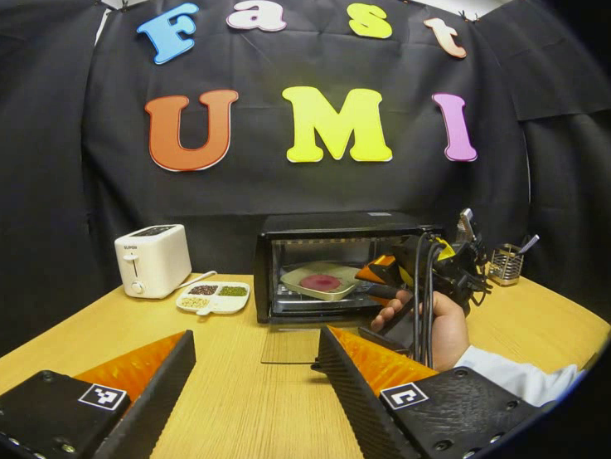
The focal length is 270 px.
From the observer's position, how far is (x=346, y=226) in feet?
1.523

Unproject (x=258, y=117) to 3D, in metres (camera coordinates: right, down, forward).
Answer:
(-0.134, -0.389, 0.734)

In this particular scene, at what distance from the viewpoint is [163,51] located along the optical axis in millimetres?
632

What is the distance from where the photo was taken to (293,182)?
76.7 centimetres

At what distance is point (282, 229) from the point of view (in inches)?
17.19

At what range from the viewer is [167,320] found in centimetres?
43.9

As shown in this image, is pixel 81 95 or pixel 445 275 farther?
pixel 81 95

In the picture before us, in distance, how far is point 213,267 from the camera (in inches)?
30.36

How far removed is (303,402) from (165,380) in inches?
9.88

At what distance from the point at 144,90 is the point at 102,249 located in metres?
0.639

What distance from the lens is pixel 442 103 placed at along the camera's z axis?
2.500 ft

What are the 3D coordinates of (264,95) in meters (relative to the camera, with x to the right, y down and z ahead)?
(-0.114, -0.480, 0.729)

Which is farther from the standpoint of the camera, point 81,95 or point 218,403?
point 81,95

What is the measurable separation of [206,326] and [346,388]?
40.8cm

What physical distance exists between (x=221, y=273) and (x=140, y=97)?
0.722 m

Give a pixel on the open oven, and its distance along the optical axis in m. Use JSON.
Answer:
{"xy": [312, 236], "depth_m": 0.426}

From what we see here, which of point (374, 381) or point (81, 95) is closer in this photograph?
point (374, 381)

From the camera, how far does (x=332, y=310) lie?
0.466m
